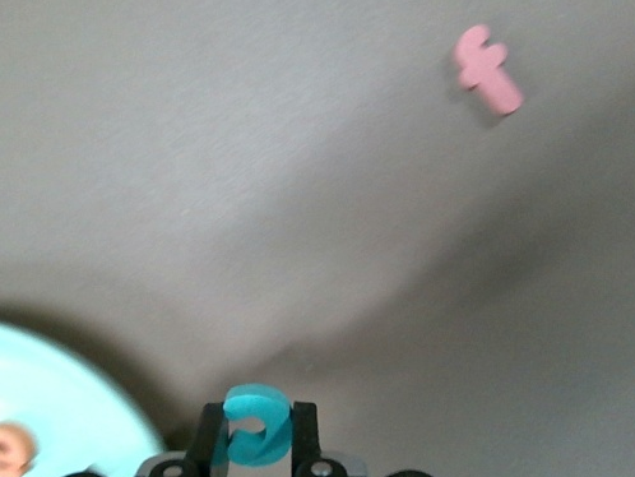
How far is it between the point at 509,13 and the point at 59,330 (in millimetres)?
224

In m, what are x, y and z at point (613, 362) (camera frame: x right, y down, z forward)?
(0.119, 0.050, 0.204)

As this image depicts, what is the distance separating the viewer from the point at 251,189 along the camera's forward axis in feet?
0.65

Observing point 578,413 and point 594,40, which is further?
point 578,413

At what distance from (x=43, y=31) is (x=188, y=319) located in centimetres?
13.1

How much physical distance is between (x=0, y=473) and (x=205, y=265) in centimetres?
13.7

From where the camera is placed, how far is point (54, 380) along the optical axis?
20.7 cm

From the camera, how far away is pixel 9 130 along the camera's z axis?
7.83 inches

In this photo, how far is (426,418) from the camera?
0.695 ft

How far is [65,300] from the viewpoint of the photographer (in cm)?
20.9

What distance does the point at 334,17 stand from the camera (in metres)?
0.19

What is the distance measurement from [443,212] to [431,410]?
0.08 m

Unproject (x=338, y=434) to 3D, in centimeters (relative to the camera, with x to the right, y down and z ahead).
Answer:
(0.9, 8.5, 21.4)

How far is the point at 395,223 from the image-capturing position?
0.20 m

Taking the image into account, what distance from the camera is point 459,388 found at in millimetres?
209

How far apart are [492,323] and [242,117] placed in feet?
0.43

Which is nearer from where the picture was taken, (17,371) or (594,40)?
(594,40)

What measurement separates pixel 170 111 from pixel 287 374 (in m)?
0.12

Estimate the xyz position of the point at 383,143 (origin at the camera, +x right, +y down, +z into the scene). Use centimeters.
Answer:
(2.5, -3.7, 19.4)

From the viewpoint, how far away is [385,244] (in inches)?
7.89

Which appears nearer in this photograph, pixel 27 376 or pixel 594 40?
pixel 594 40
